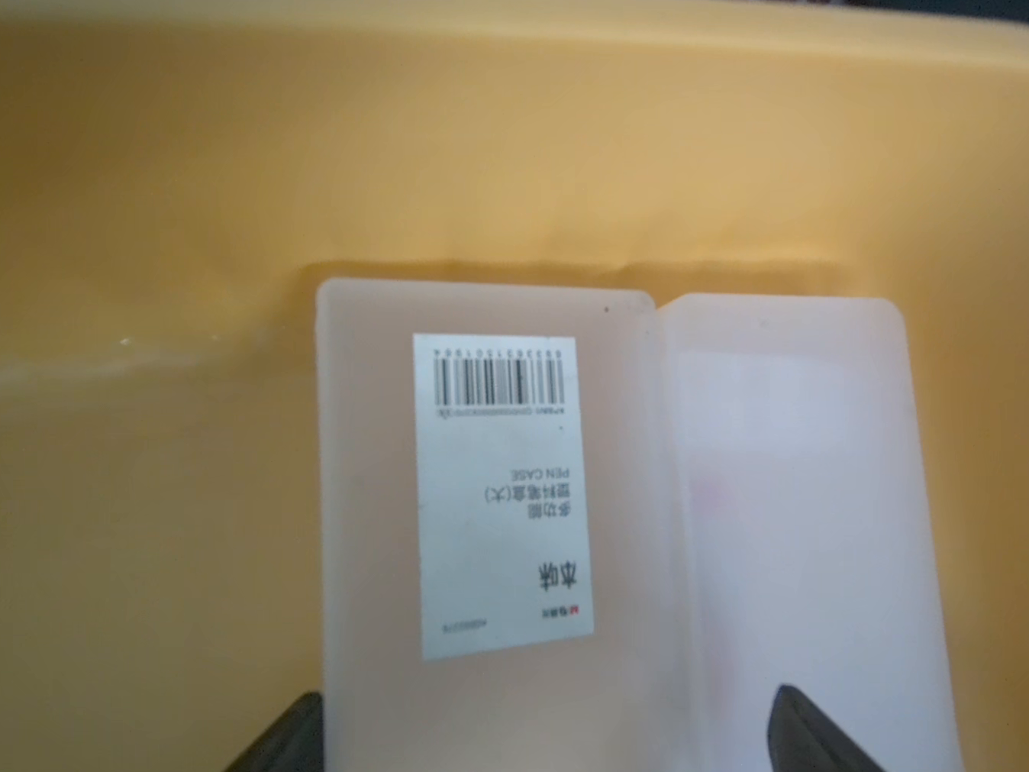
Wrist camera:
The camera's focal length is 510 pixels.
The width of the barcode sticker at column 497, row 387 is 3 cm.
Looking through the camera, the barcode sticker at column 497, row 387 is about 10 cm away.
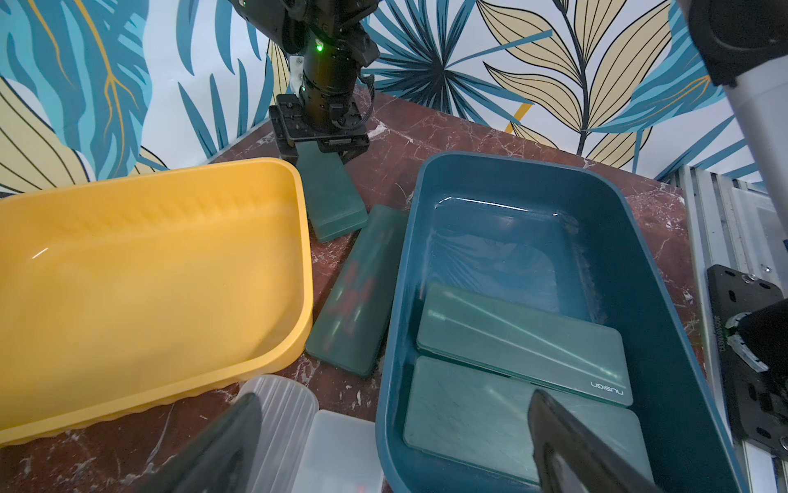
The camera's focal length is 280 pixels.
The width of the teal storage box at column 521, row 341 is 7 cm.
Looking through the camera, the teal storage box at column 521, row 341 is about 27 cm away.
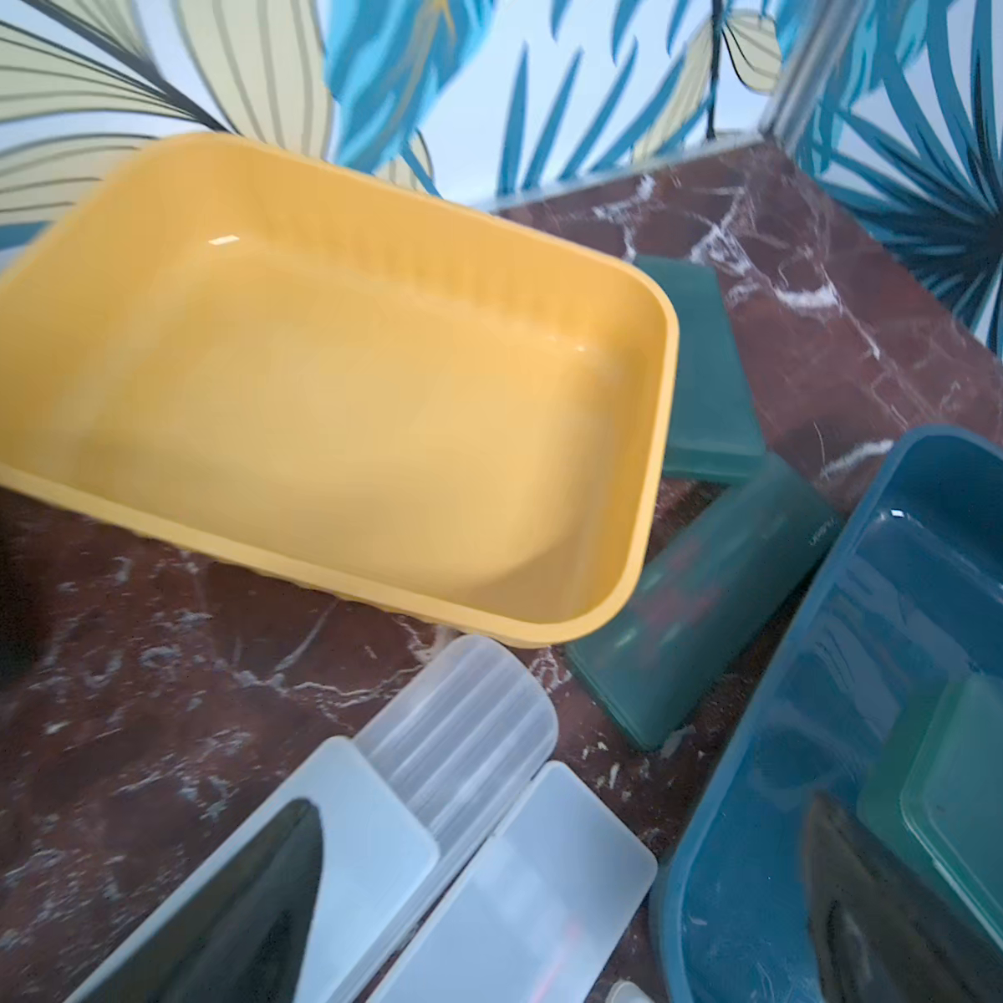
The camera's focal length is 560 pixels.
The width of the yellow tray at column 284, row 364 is 35 cm.
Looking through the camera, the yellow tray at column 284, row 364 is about 37 cm away.
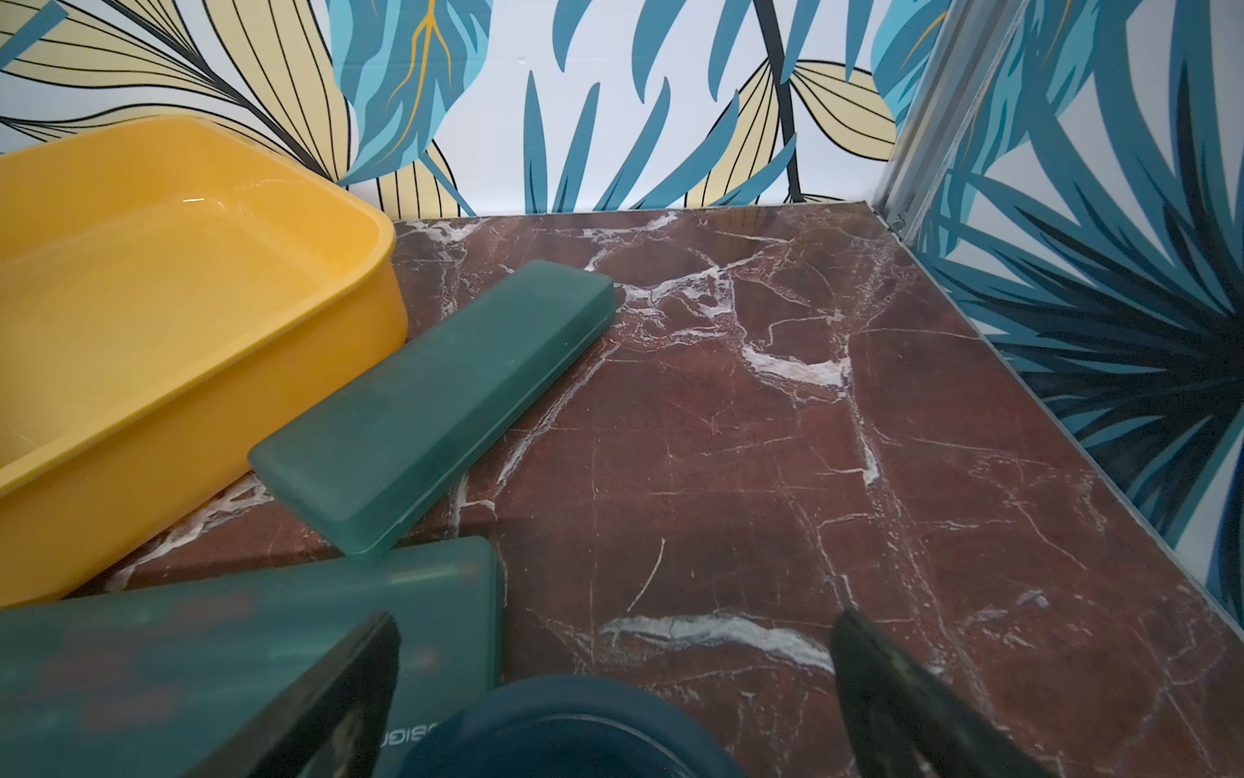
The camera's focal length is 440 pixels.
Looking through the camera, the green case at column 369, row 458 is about 17 cm away.
